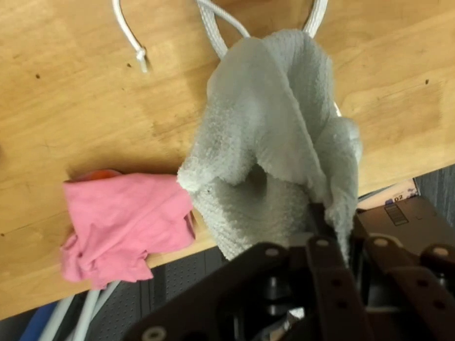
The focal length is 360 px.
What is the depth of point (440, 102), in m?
0.466
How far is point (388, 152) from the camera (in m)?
0.501
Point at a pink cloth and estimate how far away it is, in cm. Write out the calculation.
Location: (130, 209)
Opposite edges: (72, 233), (191, 227)
Size in pixels = √((191 − 72)² + (233 − 227)²) = 119 px
Physical size ≈ 14.4 cm
Distance from the camera = focal length × physical size / size in pixels = 360 × 14.4 / 119 = 43.6 cm
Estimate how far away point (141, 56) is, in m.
0.374
